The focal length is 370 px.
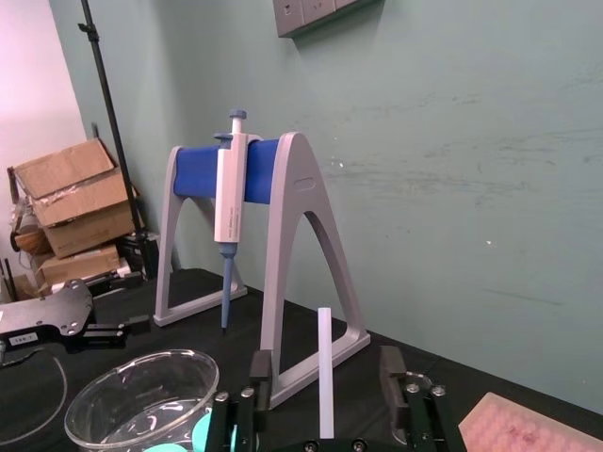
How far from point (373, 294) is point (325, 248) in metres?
0.462

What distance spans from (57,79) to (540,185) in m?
2.533

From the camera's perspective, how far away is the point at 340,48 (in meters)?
0.735

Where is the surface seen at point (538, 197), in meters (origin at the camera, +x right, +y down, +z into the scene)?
(0.349, -0.052, 0.552)

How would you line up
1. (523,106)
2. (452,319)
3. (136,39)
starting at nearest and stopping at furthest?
(523,106)
(452,319)
(136,39)

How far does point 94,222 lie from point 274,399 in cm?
154.0

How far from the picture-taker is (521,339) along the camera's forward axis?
2.061ft

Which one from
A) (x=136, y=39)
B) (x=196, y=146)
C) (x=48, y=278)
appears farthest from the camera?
(x=48, y=278)

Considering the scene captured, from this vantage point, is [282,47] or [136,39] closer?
[282,47]

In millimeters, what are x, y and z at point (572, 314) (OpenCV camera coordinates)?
(408, 127, 561)

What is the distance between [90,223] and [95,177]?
20.4cm

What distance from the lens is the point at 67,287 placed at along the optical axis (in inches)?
15.53

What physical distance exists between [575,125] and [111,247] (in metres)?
1.716

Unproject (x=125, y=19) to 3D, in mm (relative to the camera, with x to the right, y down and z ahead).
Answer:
(-685, -814, 1403)

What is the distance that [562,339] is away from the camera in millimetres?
581

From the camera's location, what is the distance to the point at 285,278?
0.379 m

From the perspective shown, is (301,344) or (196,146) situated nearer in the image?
(301,344)

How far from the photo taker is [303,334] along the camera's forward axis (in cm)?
52.1

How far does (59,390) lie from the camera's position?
0.456 meters

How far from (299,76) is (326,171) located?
0.729ft

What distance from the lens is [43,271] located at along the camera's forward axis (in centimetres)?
148.0

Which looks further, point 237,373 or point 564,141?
point 564,141

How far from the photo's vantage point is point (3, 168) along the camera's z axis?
2.053 m
